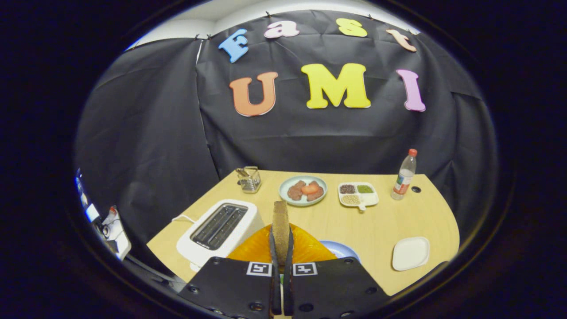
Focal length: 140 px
please estimate depth for the tabletop at [381, 221]
(Unit: meters) A rough figure will do.
Answer: 0.35 metres.
From this vantage point, how far off is pixel [243, 163] (meters)? A rough figure will do.
Answer: 0.95 metres.
Compare the depth of pixel [195, 191] and pixel [307, 209]; which is closer to the camera?
Answer: Pixel [307, 209].
